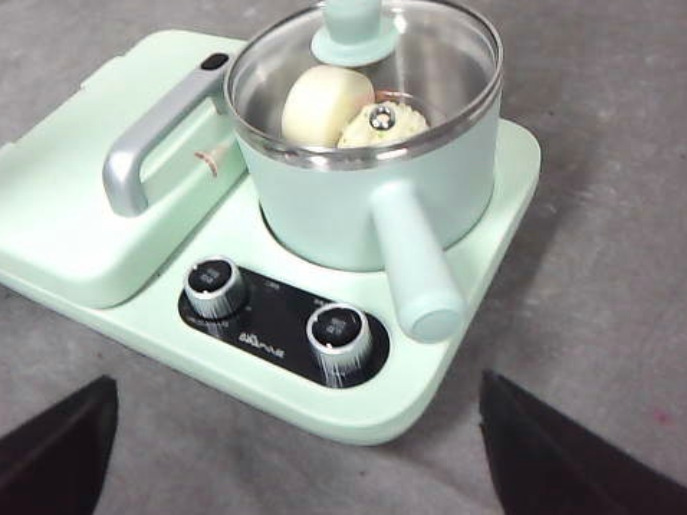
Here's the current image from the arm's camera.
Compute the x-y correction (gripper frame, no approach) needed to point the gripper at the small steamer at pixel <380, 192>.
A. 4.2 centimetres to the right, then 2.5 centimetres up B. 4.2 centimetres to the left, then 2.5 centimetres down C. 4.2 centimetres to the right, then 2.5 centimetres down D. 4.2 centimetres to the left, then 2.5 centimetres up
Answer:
C
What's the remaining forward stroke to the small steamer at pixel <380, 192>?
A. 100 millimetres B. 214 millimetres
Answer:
B
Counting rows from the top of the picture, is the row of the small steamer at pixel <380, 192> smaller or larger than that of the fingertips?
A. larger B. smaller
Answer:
B
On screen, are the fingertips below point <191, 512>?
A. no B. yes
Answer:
A
